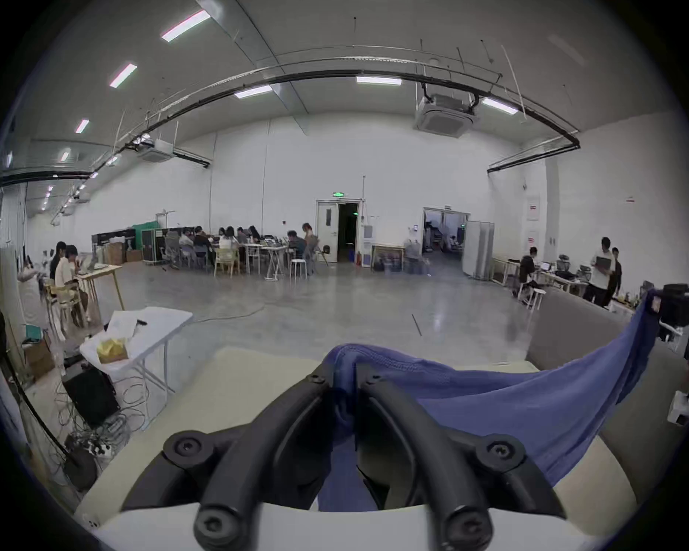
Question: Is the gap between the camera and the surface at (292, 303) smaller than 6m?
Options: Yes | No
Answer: Yes

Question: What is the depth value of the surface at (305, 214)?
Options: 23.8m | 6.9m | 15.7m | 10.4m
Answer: 6.9m

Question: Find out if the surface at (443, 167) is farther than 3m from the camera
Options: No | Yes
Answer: Yes

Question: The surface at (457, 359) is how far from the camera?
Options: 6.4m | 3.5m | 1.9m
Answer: 1.9m

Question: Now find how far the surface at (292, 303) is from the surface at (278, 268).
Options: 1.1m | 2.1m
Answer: 2.1m

